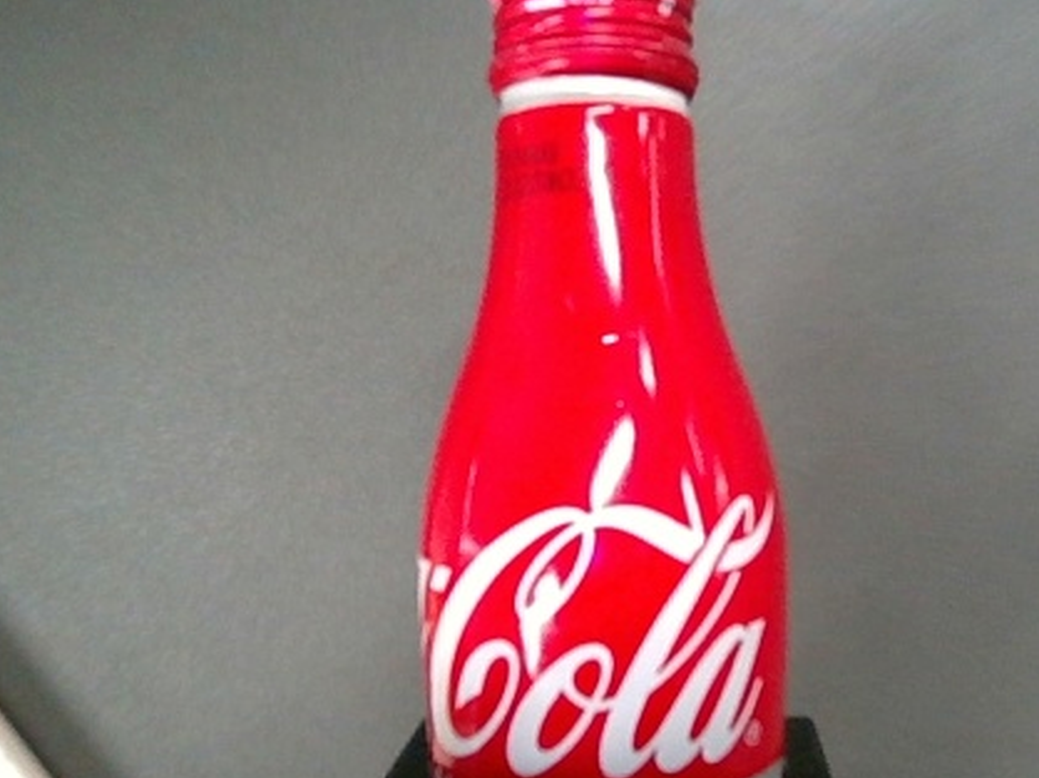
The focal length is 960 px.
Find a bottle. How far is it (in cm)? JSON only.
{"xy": [607, 535], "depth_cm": 11.0}
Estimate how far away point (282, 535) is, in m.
0.234
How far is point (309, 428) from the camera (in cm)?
23.2
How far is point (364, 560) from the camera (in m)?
0.235
